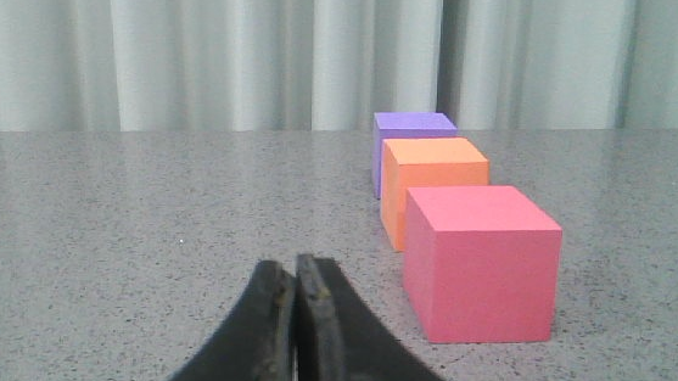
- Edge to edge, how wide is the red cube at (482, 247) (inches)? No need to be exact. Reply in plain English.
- 3 inches wide.
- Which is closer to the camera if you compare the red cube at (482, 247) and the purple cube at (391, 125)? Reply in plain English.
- The red cube is in front.
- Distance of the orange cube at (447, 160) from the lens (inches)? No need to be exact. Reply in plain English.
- About 15 inches from the camera.
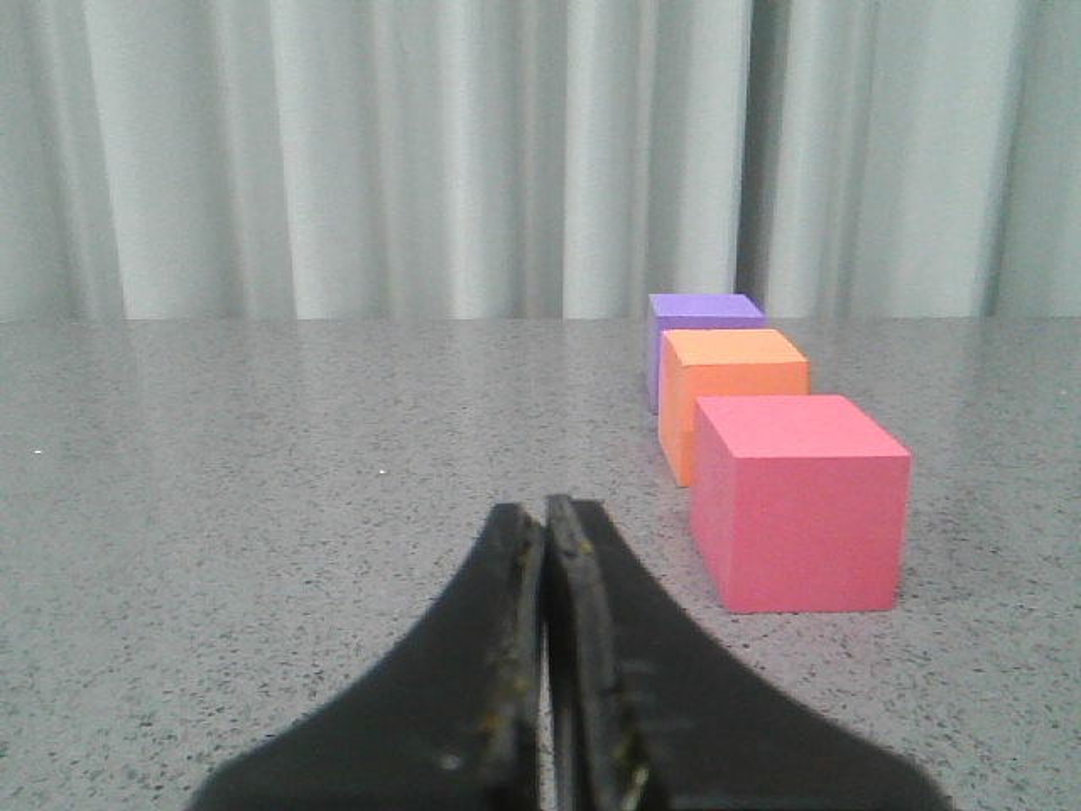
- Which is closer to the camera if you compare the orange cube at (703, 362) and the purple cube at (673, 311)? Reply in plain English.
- The orange cube is in front.
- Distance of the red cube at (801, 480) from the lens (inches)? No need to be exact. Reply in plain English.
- About 11 inches from the camera.
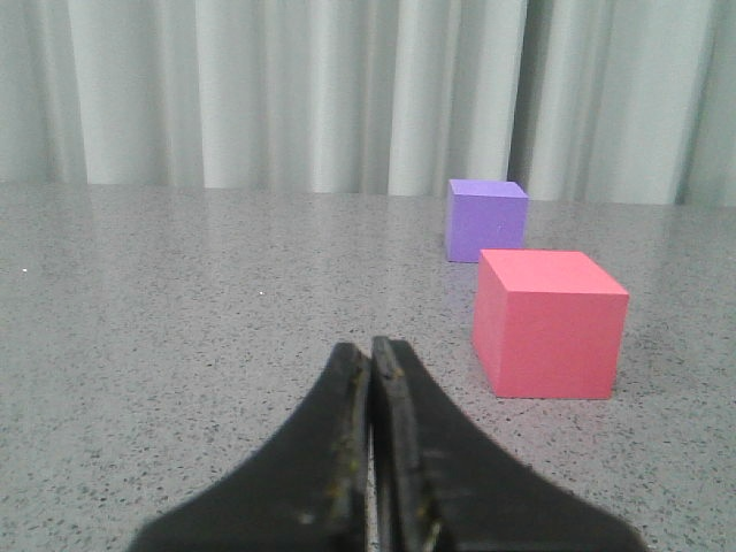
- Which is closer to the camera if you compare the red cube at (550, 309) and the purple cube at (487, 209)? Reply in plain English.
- The red cube is in front.
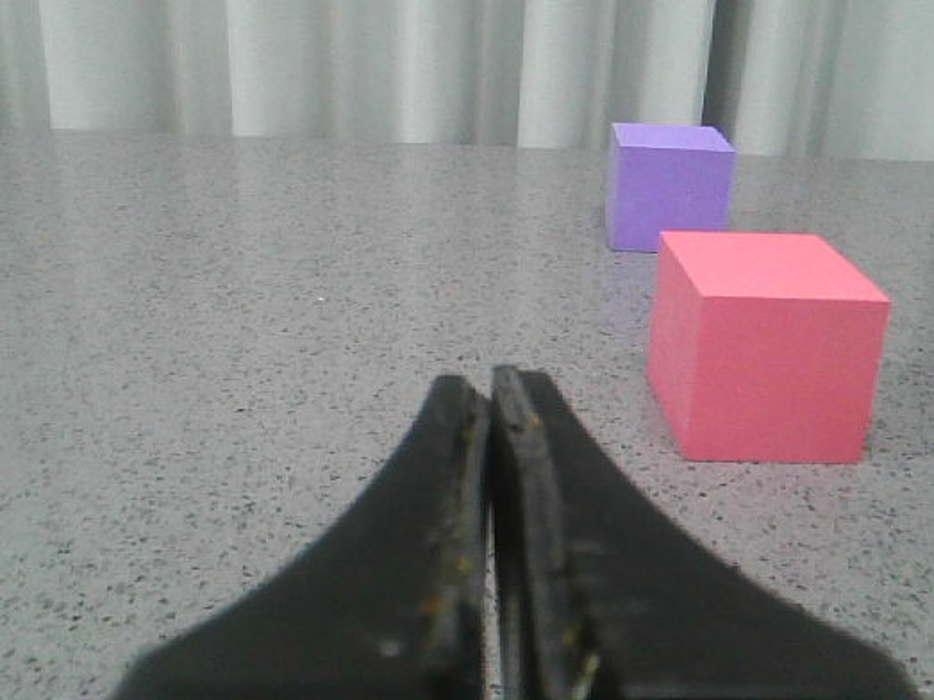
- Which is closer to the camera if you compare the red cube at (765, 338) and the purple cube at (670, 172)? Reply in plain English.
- The red cube is in front.
